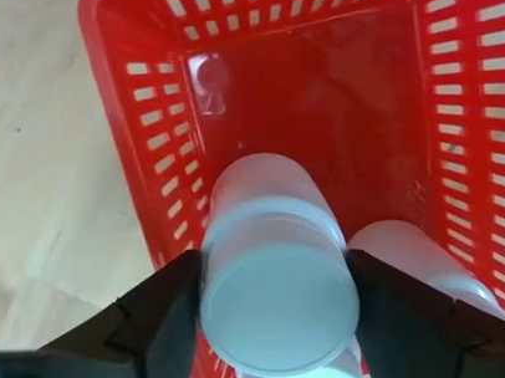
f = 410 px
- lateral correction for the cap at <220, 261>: Left
